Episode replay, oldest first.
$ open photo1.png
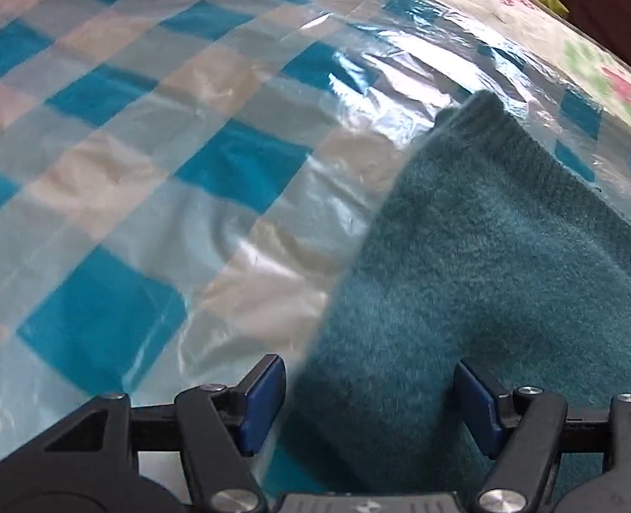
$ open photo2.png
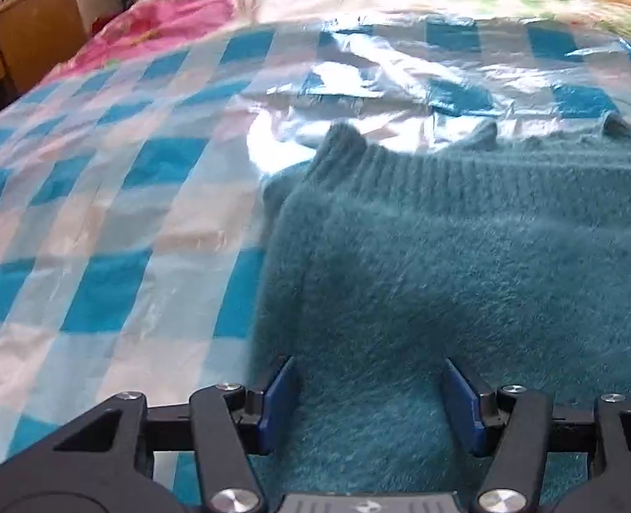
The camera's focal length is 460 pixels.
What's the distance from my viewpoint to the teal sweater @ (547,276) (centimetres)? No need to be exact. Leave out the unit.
18

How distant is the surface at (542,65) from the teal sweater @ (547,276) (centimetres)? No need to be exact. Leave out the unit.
31

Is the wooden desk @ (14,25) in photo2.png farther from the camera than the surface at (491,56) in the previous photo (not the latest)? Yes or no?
yes

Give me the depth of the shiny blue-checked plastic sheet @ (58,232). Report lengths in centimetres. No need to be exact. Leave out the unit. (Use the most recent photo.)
30

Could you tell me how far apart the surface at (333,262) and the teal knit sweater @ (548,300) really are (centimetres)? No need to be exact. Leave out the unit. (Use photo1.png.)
10

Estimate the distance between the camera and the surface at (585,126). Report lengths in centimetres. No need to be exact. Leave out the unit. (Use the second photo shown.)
30

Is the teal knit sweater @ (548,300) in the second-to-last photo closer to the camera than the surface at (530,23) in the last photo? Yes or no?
yes

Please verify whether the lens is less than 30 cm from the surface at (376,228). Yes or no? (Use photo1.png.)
yes

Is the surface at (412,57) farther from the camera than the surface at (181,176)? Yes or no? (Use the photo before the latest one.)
yes

